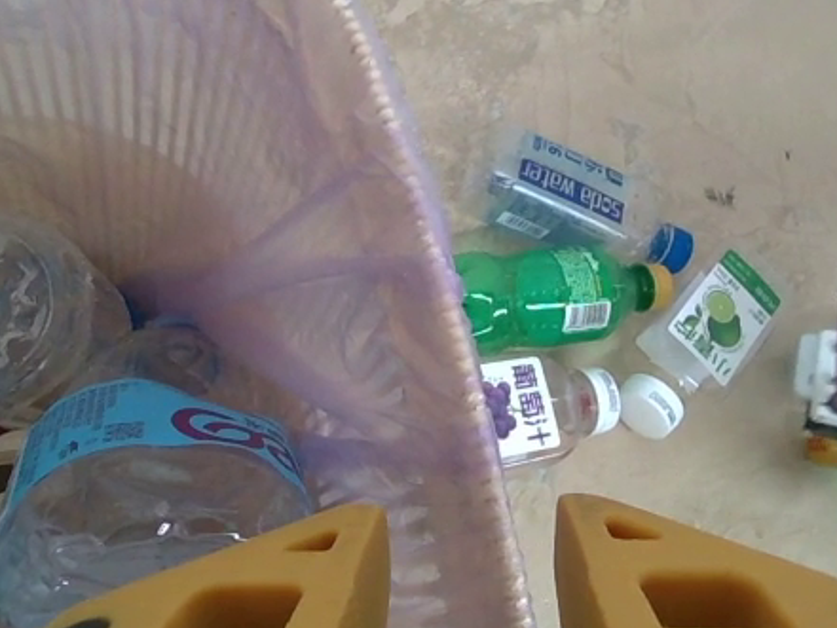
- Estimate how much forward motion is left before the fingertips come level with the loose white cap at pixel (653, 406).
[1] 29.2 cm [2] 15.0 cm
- 1
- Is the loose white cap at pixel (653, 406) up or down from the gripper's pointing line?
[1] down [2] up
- 1
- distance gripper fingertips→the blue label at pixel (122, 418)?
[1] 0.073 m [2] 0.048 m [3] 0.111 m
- 3
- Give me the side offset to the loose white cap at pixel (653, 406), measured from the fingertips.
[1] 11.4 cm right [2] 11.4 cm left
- 1
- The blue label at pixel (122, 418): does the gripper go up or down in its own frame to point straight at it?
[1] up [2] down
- 2
